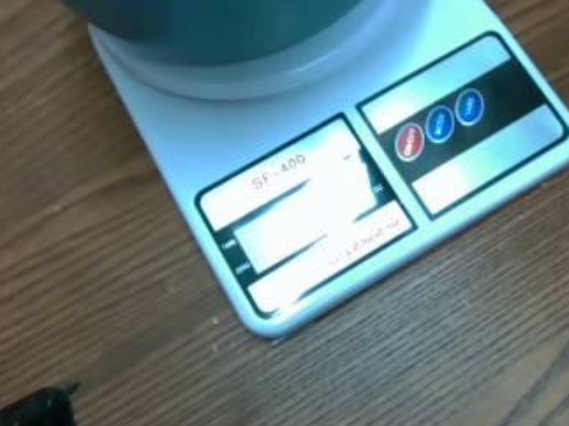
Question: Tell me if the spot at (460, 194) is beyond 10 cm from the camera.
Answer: Yep.

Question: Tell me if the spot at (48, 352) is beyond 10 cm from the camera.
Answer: Yep.

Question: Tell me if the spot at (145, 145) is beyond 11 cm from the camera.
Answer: Yep.

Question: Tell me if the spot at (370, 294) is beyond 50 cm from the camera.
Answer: Nope.

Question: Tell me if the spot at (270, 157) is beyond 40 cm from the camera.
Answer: Nope.

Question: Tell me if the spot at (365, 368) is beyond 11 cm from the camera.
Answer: Yep.

